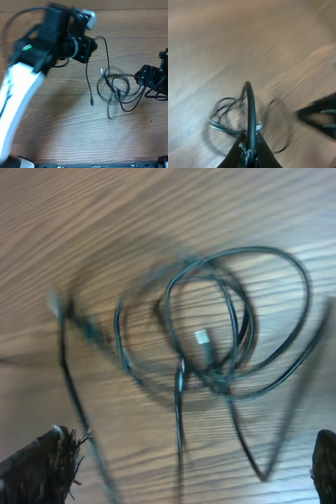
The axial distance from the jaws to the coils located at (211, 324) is 20.4 centimetres.
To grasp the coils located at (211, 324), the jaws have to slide right.
